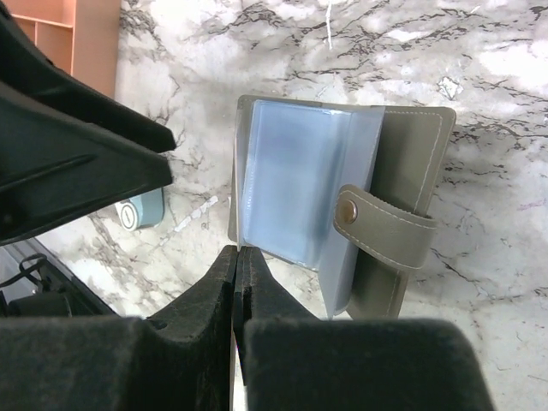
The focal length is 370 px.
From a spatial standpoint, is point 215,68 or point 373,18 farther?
point 215,68

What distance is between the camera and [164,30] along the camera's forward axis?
307 millimetres

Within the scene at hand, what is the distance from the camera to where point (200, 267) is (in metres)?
0.31

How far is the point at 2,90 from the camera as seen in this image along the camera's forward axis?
0.453 ft

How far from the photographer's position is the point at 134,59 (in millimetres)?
337

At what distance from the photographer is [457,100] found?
0.18 metres

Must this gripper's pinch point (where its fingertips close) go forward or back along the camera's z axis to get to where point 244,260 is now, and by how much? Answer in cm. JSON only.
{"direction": "back", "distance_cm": 2.5}

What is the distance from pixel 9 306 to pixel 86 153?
0.37m

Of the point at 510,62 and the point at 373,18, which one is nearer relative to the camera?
the point at 510,62

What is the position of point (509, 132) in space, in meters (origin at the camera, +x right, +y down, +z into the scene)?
(0.106, -0.033, 0.170)

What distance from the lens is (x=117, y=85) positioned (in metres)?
0.36

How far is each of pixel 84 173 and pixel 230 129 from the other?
0.13m

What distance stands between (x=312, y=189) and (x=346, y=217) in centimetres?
6.8

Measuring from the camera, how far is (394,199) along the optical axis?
0.15m

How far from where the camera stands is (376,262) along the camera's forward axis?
0.506 feet

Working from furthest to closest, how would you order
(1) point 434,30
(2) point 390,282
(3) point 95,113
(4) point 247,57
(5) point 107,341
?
1. (4) point 247,57
2. (3) point 95,113
3. (1) point 434,30
4. (2) point 390,282
5. (5) point 107,341

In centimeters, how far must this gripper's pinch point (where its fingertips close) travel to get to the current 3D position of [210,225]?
15.1

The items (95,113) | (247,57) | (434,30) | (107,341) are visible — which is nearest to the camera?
(107,341)

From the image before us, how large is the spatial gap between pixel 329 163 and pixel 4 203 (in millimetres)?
157

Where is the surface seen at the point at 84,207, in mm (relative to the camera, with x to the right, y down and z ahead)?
(-87, 1, 166)

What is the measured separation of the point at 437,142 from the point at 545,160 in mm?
63

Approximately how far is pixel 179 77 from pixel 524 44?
0.23m

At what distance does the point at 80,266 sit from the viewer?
445 mm

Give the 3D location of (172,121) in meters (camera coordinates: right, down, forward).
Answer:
(-0.086, -0.072, 0.312)

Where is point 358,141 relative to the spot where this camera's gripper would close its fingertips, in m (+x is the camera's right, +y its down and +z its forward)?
(0.047, -0.045, 0.005)

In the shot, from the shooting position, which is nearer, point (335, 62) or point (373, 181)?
point (373, 181)

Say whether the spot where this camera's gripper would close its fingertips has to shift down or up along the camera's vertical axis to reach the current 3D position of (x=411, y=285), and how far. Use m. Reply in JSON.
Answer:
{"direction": "down", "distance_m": 0.024}
